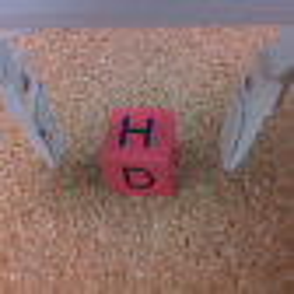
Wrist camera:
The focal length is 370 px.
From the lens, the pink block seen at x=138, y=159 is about 181 millimetres away.
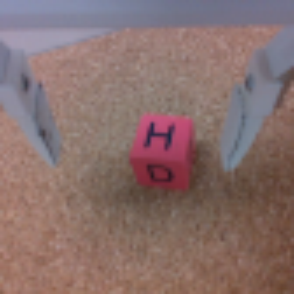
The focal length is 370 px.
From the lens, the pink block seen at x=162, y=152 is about 224 millimetres away.
